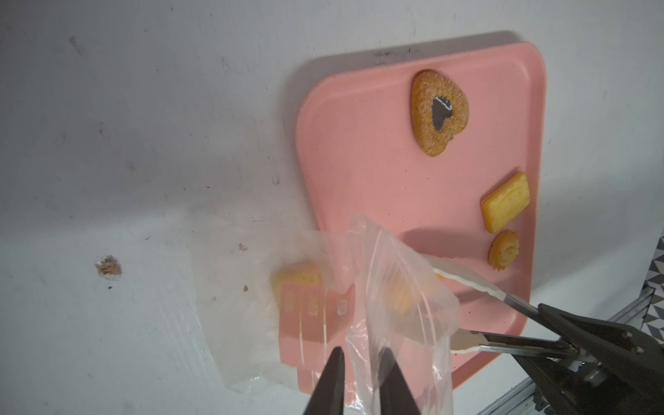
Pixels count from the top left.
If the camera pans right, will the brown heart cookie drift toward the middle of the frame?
yes
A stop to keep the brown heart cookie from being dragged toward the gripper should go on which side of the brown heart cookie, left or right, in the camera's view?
left
